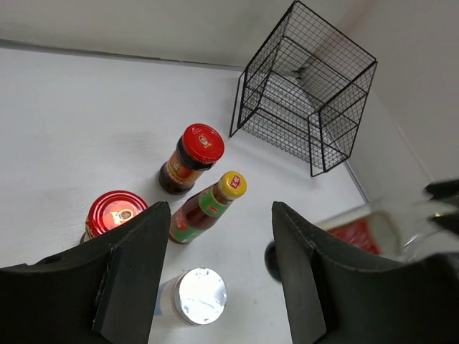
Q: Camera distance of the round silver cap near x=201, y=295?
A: 0.293 metres
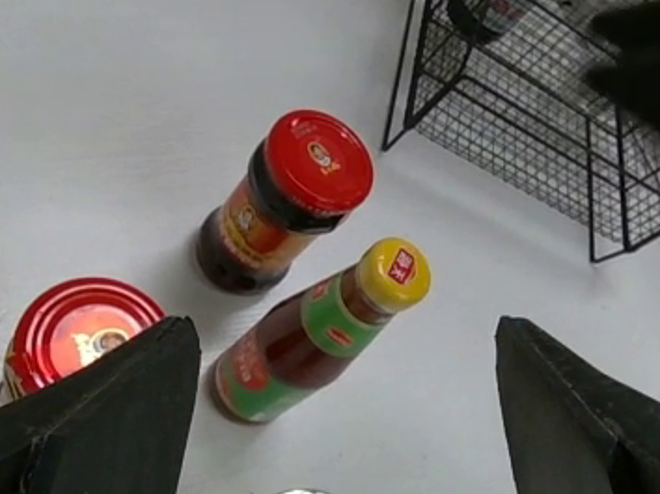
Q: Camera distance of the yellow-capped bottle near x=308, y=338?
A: 0.368 metres
